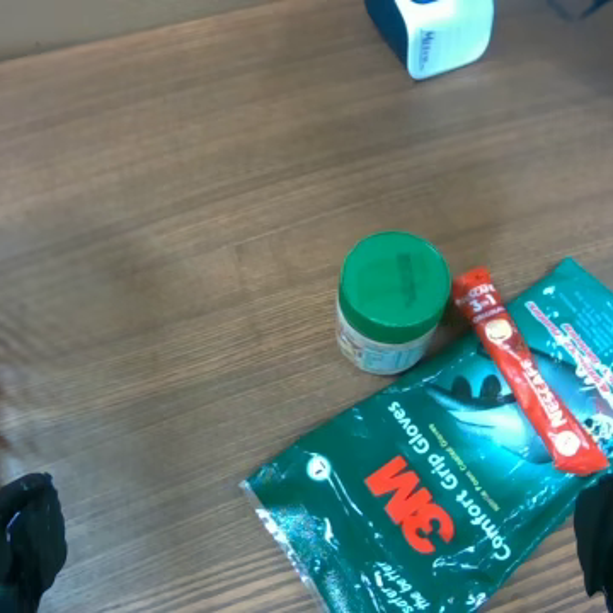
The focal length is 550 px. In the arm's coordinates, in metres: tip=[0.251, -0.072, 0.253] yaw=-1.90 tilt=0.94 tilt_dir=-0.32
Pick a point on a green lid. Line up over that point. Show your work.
Green lid: pixel (397, 281)
Going straight down, the gripper lands at: (329, 567)
Gap right in the picture ≈ 0.040 m
Gap up in the picture ≈ 0.150 m
Picture right, in the arm's axes = (cos(yaw), sin(yaw)) = (cos(-1.90), sin(-1.90)) = (-0.323, -0.946)
Picture up, in the arm's axes = (-sin(yaw), cos(yaw)) = (0.946, -0.323)
Move = gap right · picture right + gap up · picture up = 0.040 · (-0.323, -0.946) + 0.150 · (0.946, -0.323) = (0.129, -0.086) m
New position = tip + move = (0.251, -0.072) + (0.129, -0.086) = (0.380, -0.158) m
Distance to move = √(0.129² + (-0.086)²) = 0.155 m
Lined up to begin with (within 0.02 m)? 0.155 ≥ 0.02, so no
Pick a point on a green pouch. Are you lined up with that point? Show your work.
Green pouch: pixel (416, 494)
Going straight down, the gripper lands at: (329, 567)
Gap right in the picture ≈ 0.053 m
Gap up in the picture ≈ 0.040 m
Picture right, in the arm's axes = (cos(yaw), sin(yaw)) = (cos(-1.90), sin(-1.90)) = (-0.323, -0.946)
Picture up, in the arm's axes = (-sin(yaw), cos(yaw)) = (0.946, -0.323)
Move = gap right · picture right + gap up · picture up = 0.053 · (-0.323, -0.946) + 0.040 · (0.946, -0.323) = (0.021, -0.063) m
New position = tip + move = (0.251, -0.072) + (0.021, -0.063) = (0.272, -0.135) m
Distance to move = √(0.021² + (-0.063)²) = 0.066 m
Lined up (within 0.02 m)? 0.066 ≥ 0.02, so no
